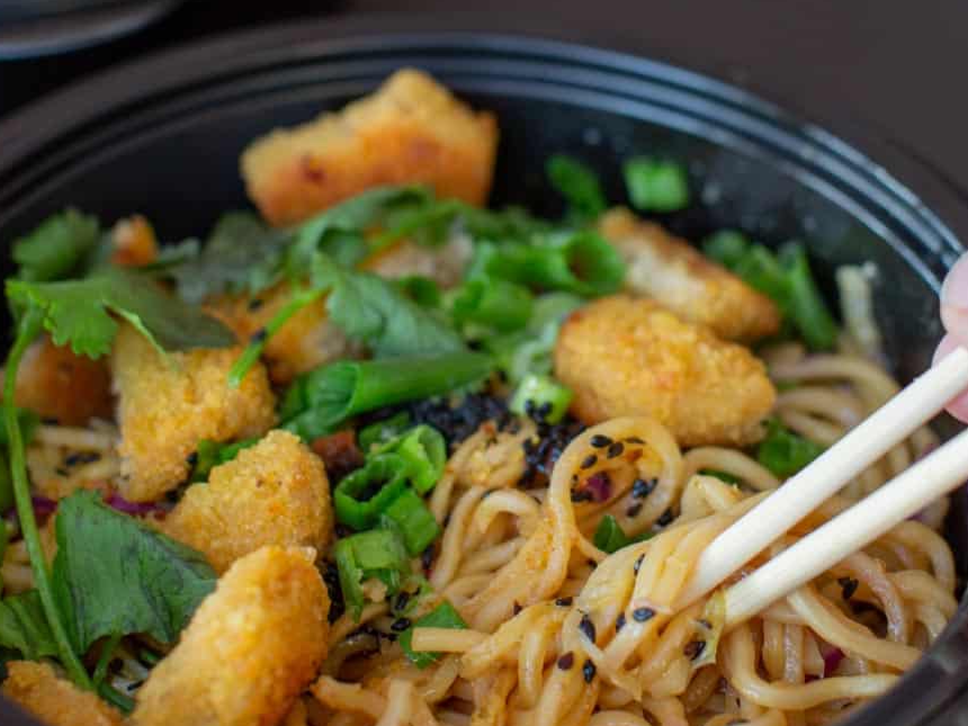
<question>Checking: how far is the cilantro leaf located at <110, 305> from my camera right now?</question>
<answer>51.6 cm</answer>
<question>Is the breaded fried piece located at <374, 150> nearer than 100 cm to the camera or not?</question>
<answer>yes</answer>
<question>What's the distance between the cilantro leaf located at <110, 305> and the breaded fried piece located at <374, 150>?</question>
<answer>5.6 cm</answer>
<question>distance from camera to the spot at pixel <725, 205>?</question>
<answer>56.1 cm</answer>
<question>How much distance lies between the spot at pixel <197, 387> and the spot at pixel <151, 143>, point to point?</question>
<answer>5.1 cm</answer>
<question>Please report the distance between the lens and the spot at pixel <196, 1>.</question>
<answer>58.8 cm</answer>
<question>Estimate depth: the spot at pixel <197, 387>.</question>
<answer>51.6 cm</answer>
